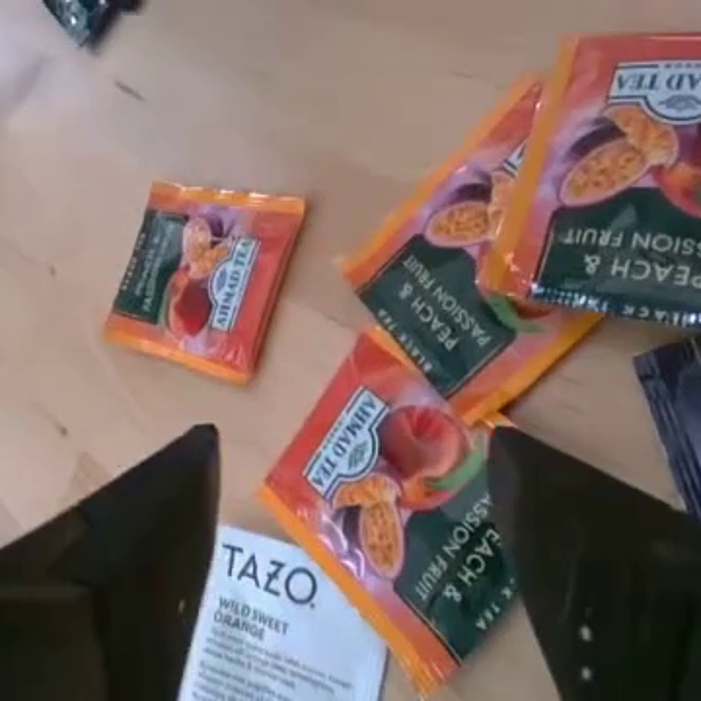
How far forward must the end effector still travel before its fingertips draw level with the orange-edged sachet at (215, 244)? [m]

Looking down the gripper's axis, the fingertips are behind the orange-edged sachet at (215, 244) by 0.126 m.

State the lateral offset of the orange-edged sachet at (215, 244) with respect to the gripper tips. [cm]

To line the gripper up with the orange-edged sachet at (215, 244), it needs to move 4.2 cm left.

